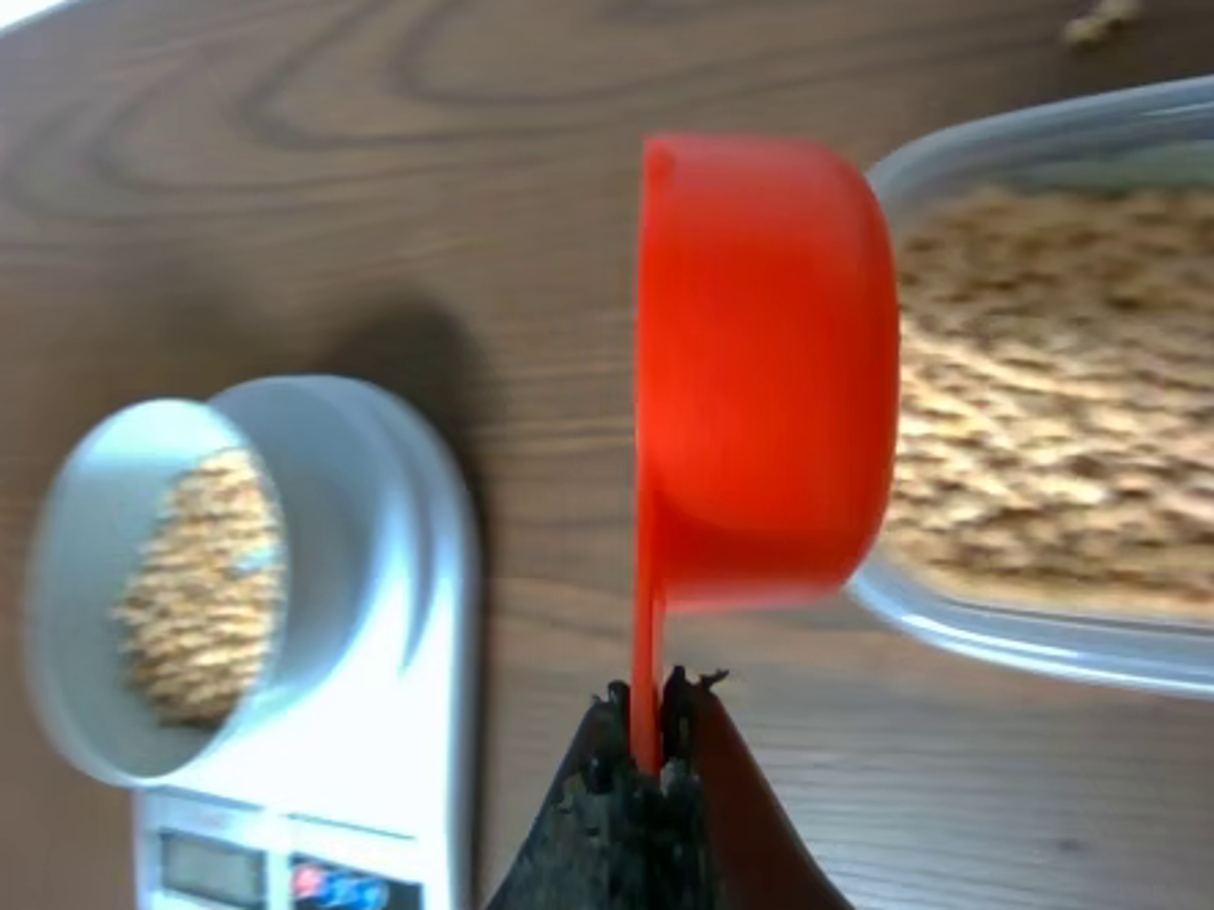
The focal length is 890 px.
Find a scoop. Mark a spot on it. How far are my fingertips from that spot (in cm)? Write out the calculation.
Where the fingertips would meet: at (627, 779), depth ≈ 9.5 cm
Scoop: at (768, 316), depth ≈ 9.3 cm
Ahead = object depth − fingertip depth = 9.3 − 9.5 = -0.2 cm
Right of the fingertips ≈ 1.5 cm
Down from the fingertips ≈ -4.9 cm
Straight-line distance = √(ahead² + right² + down²) = √((-0.2)² + 1.5² + (-4.9)²) = 5.1 cm
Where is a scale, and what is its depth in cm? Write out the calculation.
Location: (305, 815)
Edges: (31, 663), (475, 663)
Size in pixels = 475 − 31 = 444 px
Actual size ≈ 15.0 cm
Depth = focal length × actual size ÷ size in pixels = 890 × 15.0 ÷ 444 = 30.1 cm
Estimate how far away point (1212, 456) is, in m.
0.183
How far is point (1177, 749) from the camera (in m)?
0.225
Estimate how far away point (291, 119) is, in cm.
40.2
